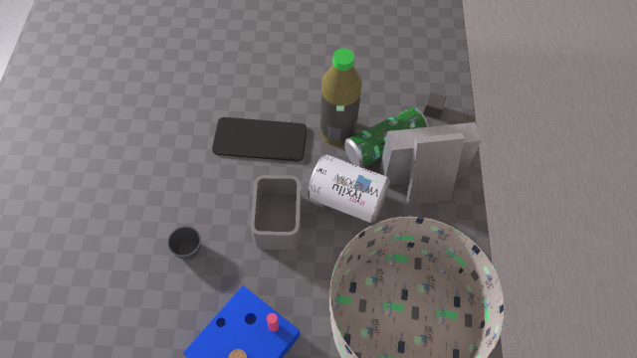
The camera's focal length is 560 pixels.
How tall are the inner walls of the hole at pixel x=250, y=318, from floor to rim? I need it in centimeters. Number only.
1.8

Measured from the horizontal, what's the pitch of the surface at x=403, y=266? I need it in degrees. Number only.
0

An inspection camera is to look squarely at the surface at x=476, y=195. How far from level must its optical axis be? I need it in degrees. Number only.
90

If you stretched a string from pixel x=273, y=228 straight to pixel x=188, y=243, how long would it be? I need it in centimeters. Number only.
13.0

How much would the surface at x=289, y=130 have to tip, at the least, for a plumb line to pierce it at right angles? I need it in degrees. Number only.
0

